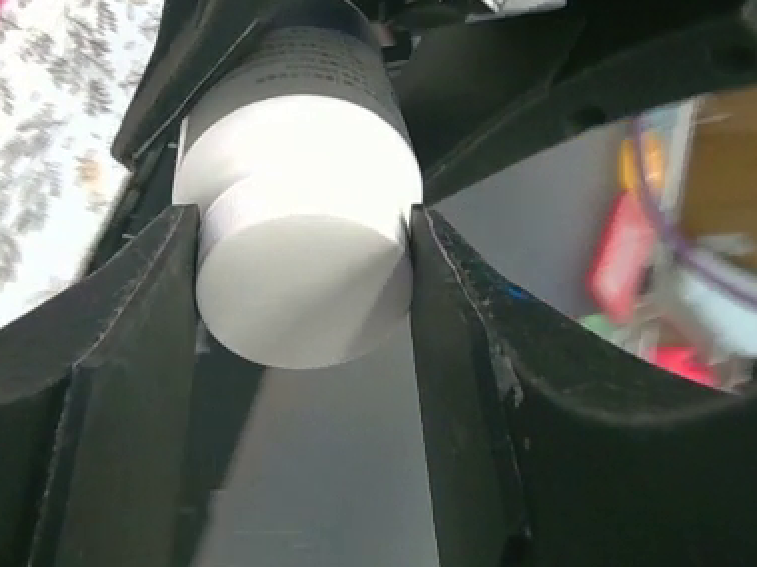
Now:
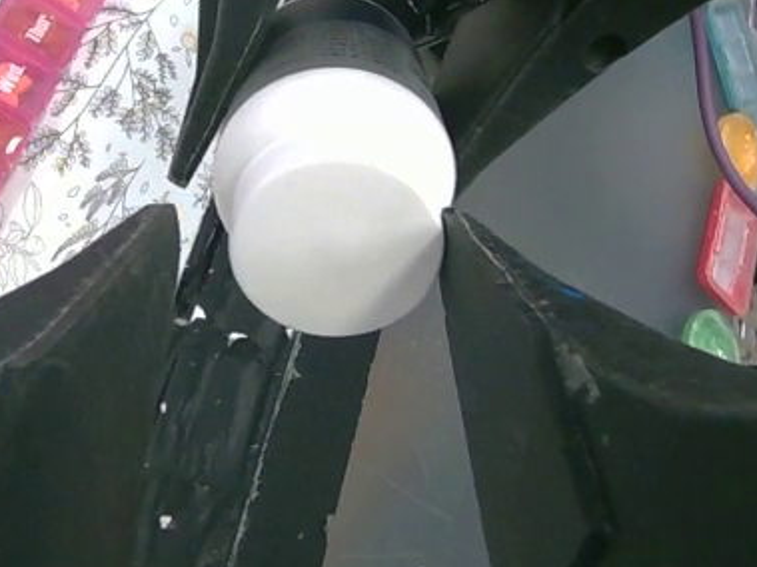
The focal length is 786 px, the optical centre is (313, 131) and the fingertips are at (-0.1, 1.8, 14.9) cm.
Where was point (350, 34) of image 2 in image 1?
[339, 51]
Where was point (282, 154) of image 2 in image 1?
[269, 189]
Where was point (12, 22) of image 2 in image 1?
out of view
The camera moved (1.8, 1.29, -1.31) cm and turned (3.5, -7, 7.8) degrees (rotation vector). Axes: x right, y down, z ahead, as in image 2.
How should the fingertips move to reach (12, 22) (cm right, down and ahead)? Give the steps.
Same point in image 1: out of view, so can't triangulate
Estimated depth ≈ 35.6 cm
Right of the camera = (x - centre x) · depth / focal length = (12 - 313) · 35.6 / 786 = -13.6 cm
Down from the camera = (y - centre y) · depth / focal length = (22 - 131) · 35.6 / 786 = -4.9 cm
From the fingertips = (right, down, depth) - fingertips = (-13.6, -4.9, 35.6) - (-0.1, 1.8, 14.9) = (-13.5, -6.7, 20.7) cm
Would closing now pinch that exact spot? no
